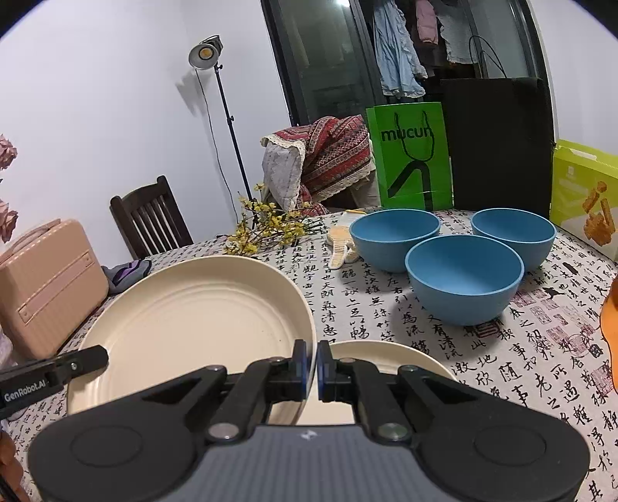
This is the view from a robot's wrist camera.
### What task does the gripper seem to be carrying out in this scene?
Handling a plate

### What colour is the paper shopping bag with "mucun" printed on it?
The shopping bag is bright green.

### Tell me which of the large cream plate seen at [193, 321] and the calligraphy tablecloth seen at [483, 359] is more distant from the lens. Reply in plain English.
The calligraphy tablecloth is further away.

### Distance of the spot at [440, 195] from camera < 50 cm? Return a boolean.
False

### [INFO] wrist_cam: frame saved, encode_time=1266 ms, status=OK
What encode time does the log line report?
1266 ms

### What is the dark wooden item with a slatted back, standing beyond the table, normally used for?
Sitting on

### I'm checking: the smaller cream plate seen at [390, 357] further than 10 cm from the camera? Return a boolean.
True

